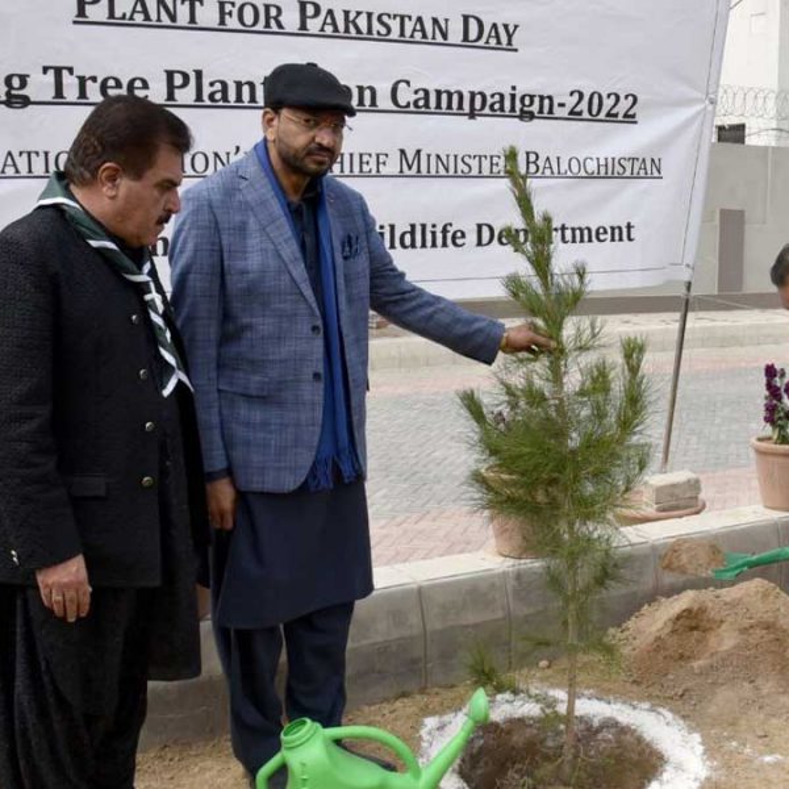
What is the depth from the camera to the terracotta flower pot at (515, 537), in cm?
379.5
